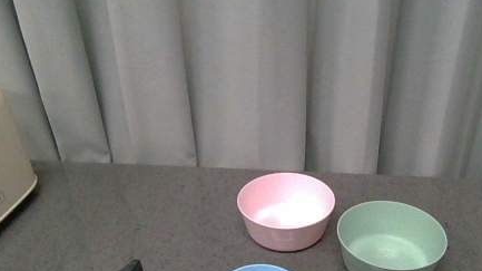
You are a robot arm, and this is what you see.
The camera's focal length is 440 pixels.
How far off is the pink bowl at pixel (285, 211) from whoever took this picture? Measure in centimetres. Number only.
60.0

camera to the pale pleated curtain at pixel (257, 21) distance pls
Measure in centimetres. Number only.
56.7

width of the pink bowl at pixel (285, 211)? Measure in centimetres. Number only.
11.3

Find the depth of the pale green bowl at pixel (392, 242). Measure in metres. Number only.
0.540

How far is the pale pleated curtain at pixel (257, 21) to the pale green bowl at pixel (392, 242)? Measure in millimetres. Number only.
325

